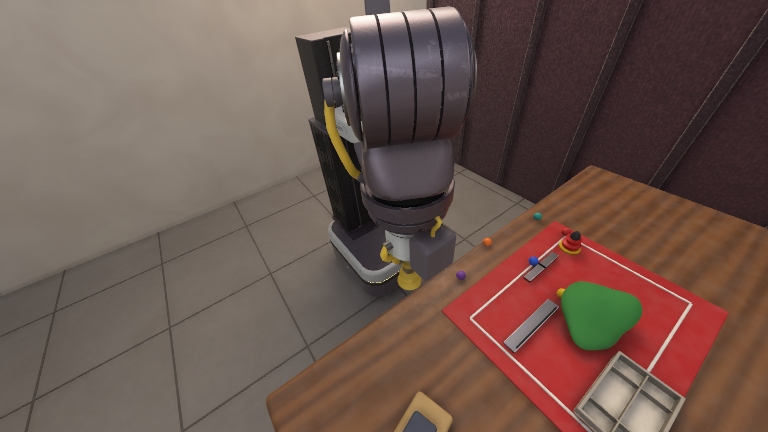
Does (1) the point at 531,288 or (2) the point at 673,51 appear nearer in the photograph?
(1) the point at 531,288

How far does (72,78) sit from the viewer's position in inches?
61.64

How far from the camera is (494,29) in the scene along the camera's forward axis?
5.964 feet

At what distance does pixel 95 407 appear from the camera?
1.308 metres

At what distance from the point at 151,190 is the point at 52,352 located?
1095mm

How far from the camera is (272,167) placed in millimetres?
2527

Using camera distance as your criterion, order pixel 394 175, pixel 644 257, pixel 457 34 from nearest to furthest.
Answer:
pixel 457 34
pixel 394 175
pixel 644 257

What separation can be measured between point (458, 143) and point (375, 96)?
8.430 ft

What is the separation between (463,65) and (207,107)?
94.92 inches

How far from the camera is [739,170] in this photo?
122.3 centimetres

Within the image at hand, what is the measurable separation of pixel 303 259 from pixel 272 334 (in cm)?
52.8

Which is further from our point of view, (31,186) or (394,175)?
(31,186)

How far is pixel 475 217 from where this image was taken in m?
2.086

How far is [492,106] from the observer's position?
6.821 feet

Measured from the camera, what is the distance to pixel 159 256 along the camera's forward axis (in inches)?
79.95

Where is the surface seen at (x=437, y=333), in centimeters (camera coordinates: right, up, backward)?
(13.0, -28.4, -66.5)

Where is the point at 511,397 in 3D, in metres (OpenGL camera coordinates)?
(0.258, -0.368, -0.557)

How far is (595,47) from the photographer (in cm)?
144.0

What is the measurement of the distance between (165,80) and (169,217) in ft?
3.425

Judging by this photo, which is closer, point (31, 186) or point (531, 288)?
point (531, 288)

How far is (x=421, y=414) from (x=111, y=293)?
2.272 meters

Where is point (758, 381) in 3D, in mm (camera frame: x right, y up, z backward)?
(743, -329, -545)

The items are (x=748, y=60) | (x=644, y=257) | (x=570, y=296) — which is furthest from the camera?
(x=748, y=60)
